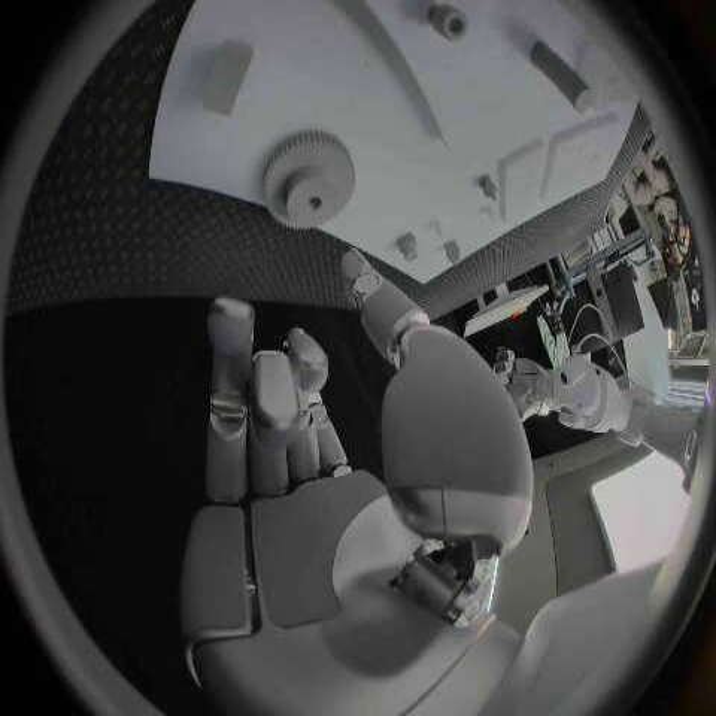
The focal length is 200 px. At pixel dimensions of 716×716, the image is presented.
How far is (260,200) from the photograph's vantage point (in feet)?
0.381

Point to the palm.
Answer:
(297, 560)

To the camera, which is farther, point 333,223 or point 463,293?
point 463,293

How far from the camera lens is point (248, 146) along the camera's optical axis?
0.080 m

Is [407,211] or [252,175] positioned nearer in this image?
[252,175]

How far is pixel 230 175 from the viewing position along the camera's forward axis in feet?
0.295

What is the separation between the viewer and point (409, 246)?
20.4 cm

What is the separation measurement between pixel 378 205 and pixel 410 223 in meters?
0.052

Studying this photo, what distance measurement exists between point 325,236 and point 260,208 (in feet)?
0.232

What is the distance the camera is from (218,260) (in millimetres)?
149

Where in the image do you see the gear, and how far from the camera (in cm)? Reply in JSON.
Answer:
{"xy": [309, 182], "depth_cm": 9.9}

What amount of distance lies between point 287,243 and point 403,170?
0.114m

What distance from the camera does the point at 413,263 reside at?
10.86 inches

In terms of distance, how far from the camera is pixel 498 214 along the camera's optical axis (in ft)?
0.656

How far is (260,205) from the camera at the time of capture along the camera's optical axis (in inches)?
4.82

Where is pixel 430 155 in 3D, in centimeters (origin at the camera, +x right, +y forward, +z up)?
(5.9, 11.7, 12.3)

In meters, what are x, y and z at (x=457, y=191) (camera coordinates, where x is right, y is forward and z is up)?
(0.103, 0.157, 0.131)

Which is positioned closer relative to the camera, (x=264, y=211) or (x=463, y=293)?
(x=264, y=211)

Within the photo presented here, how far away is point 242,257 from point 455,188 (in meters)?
0.209
